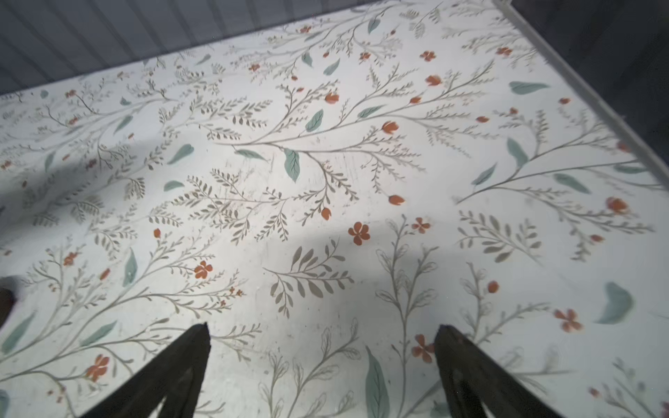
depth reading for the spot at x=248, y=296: 7 inches
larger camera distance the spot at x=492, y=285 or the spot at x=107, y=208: The spot at x=107, y=208
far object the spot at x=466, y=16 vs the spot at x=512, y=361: The spot at x=466, y=16
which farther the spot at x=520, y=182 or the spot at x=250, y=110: The spot at x=250, y=110
